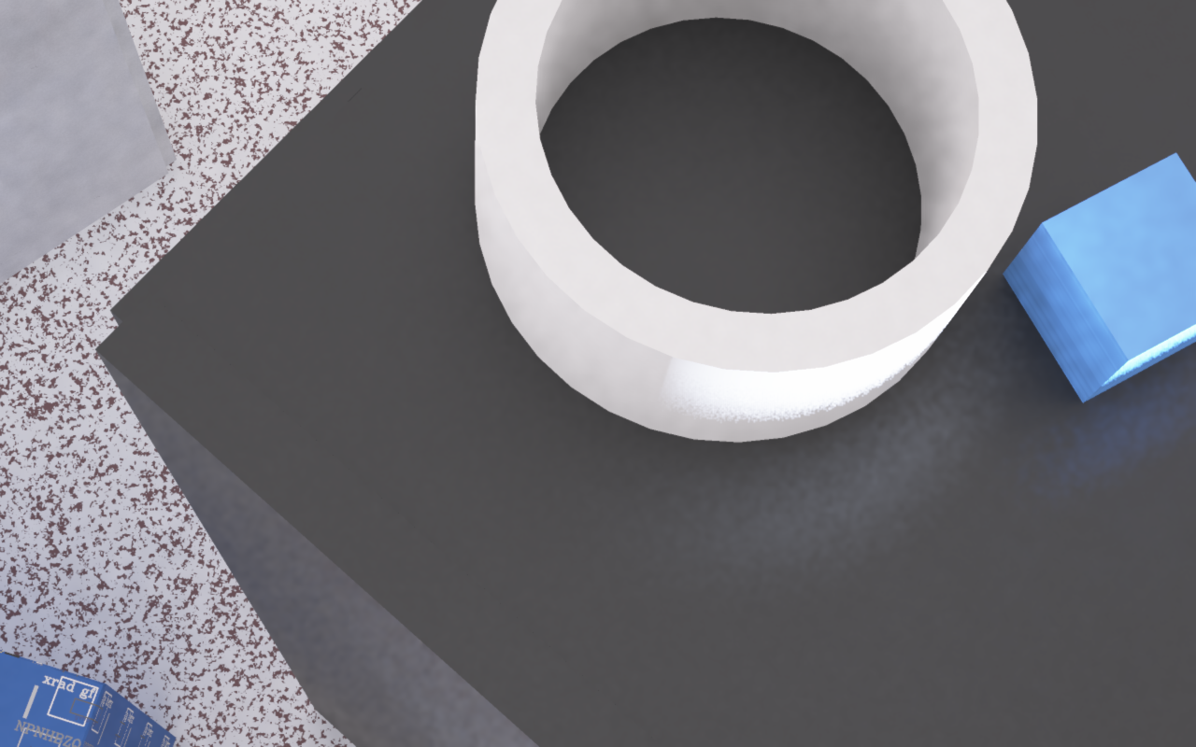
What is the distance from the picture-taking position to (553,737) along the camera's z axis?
376 mm

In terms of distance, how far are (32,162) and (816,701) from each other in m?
0.612

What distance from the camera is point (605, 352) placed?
0.361 meters

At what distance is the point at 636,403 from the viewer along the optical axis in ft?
1.248

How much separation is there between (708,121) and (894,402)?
0.215ft

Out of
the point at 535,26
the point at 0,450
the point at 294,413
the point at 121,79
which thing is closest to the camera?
the point at 535,26

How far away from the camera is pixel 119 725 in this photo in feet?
2.630

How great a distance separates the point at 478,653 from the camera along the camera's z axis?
1.243 ft

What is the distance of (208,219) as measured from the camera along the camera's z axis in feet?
1.307

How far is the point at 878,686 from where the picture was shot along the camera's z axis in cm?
38.2

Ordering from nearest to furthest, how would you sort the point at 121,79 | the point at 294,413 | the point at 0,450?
the point at 294,413
the point at 121,79
the point at 0,450

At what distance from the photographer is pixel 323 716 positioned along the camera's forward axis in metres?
0.936

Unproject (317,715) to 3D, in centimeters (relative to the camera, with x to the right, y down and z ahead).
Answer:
(-12.5, 15.3, 94.2)

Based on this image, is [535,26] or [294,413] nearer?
[535,26]

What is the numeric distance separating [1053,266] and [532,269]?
0.097 meters

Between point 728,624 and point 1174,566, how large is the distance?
0.084m

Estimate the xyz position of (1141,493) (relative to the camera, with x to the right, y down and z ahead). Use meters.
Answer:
(0.101, 0.022, 0.394)

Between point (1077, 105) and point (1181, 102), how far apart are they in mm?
21

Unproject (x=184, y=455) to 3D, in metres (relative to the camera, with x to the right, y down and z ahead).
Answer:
(-0.084, 0.017, 0.427)

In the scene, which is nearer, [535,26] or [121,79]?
[535,26]

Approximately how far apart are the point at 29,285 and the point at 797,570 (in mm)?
677

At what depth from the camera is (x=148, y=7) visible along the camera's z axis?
1029 mm
